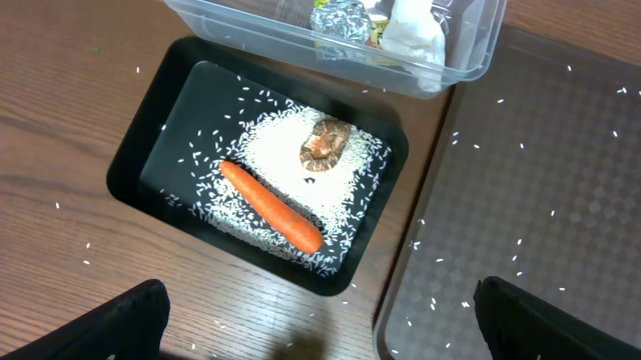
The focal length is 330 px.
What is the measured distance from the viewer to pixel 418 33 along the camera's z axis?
34.6 centimetres

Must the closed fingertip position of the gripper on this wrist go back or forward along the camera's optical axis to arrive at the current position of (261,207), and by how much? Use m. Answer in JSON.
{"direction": "forward", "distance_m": 0.247}

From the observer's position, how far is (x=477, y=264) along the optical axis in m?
0.357

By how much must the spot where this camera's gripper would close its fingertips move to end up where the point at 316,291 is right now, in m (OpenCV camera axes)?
(-0.006, 0.085, 0.253)

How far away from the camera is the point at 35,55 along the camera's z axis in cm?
37.7

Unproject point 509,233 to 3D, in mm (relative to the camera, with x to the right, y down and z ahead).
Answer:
(206, 59, 358)

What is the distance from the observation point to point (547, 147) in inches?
14.34

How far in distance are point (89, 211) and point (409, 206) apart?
1.182 feet

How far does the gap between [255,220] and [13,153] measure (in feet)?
0.958

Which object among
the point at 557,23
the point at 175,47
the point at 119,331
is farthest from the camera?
the point at 557,23

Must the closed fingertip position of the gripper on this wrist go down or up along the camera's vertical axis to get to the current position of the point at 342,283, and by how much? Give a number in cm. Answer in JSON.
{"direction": "down", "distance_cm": 7.8}

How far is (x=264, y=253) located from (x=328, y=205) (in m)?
0.088

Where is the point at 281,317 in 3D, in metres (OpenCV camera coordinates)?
(-0.045, 0.150, 0.356)

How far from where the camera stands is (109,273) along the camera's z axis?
0.360m

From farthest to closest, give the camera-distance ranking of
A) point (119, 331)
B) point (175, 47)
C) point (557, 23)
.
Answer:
point (557, 23), point (175, 47), point (119, 331)

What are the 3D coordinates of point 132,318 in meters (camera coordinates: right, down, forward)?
(-0.046, 0.033, 0.078)

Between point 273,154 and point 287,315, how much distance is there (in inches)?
7.02

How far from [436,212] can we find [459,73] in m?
0.153

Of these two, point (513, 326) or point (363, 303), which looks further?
point (363, 303)

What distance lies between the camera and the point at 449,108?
1.206 ft

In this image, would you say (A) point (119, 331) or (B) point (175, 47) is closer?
(A) point (119, 331)

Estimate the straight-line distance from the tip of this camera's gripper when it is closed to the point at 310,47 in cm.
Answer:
26.2

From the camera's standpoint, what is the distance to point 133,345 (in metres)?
0.080

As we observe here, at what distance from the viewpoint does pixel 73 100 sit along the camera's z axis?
14.70 inches

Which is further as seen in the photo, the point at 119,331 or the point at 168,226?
the point at 168,226

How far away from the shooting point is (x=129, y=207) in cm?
36.3

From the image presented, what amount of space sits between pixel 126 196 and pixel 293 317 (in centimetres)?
22.8
